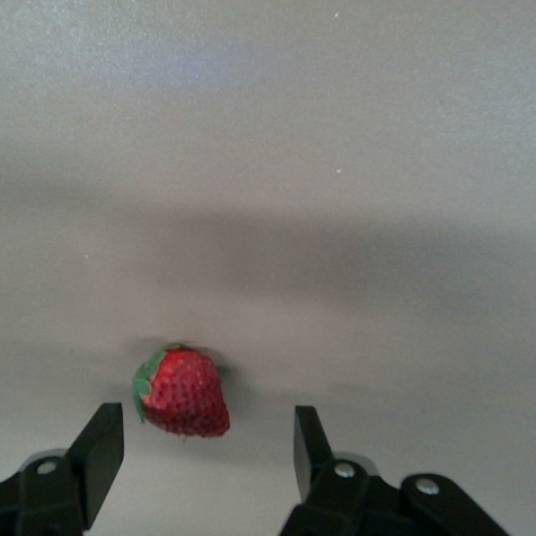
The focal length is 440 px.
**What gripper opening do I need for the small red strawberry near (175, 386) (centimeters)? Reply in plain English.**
The real width of the small red strawberry near (175, 386) is roughly 3.2cm.

